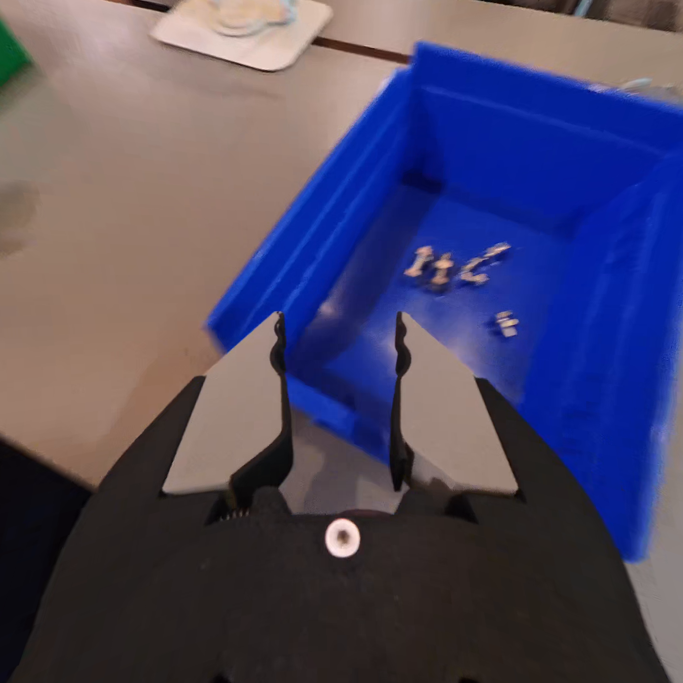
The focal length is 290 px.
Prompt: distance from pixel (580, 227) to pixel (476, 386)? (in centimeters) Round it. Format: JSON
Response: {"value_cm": 29}

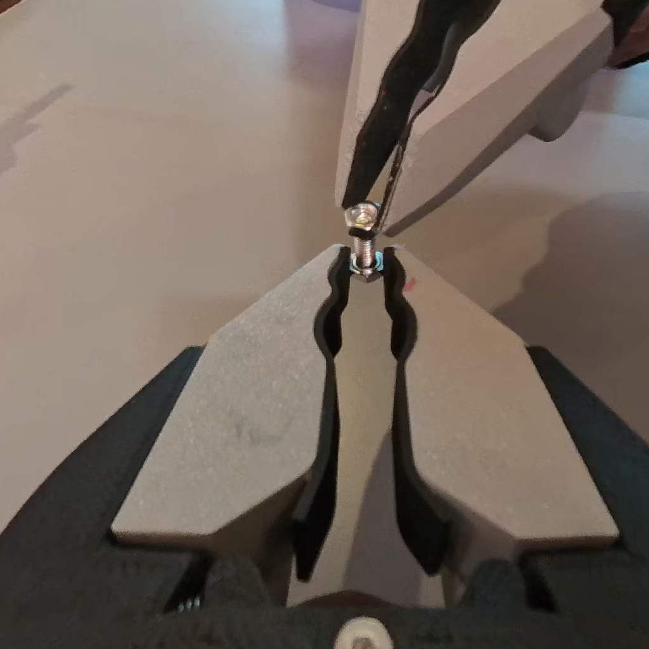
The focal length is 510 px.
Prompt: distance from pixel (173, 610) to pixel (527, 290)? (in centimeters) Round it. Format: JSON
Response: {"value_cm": 20}

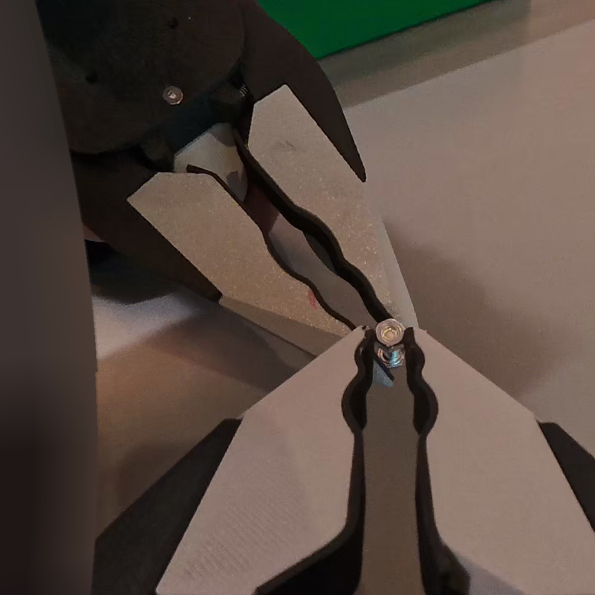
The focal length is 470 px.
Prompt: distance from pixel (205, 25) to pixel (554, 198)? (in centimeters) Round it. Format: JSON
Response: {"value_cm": 20}

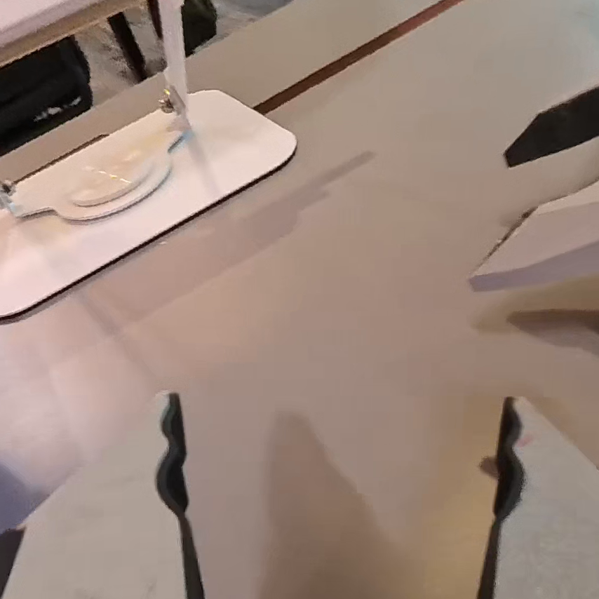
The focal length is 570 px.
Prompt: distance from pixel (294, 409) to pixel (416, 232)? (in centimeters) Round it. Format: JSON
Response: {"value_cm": 12}

